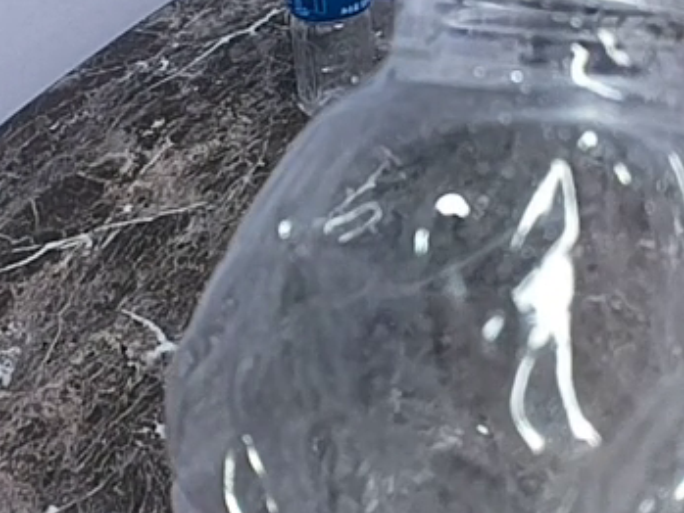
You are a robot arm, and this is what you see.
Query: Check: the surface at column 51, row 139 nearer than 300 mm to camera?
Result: no
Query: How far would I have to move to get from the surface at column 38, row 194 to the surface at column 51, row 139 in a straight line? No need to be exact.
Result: Around 8 cm, point to point.
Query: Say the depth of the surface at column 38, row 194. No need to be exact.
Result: Roughly 51 cm.
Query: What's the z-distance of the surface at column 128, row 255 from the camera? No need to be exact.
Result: Around 45 cm.
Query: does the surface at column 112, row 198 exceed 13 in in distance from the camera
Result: yes
